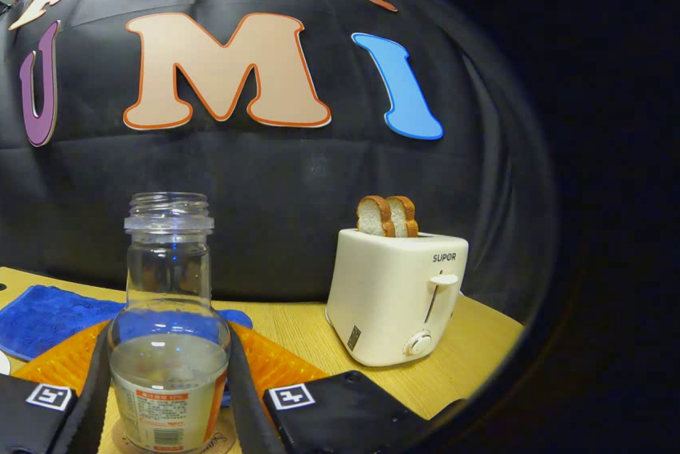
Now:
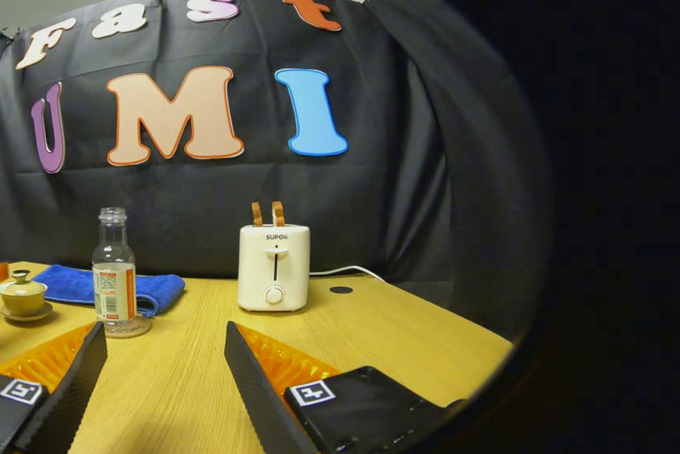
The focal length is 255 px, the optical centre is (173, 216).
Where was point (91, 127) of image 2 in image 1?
[98, 80]
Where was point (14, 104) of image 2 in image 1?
[2, 68]
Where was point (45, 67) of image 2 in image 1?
[43, 23]
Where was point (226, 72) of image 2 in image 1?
[295, 23]
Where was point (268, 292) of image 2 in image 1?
[415, 342]
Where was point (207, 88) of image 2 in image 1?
[273, 36]
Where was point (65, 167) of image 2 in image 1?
[57, 135]
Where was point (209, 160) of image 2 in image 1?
[283, 129]
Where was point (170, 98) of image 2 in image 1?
[222, 41]
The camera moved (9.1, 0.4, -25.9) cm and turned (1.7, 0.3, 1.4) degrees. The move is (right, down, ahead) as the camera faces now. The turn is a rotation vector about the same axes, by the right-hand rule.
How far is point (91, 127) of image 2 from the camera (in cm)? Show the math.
Same point in image 1: (98, 80)
Lens distortion: too large to triangulate
Depth ≈ 73.6 cm
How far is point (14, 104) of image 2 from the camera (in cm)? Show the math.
Same point in image 1: (2, 68)
Lens distortion: too large to triangulate
Depth ≈ 83.6 cm
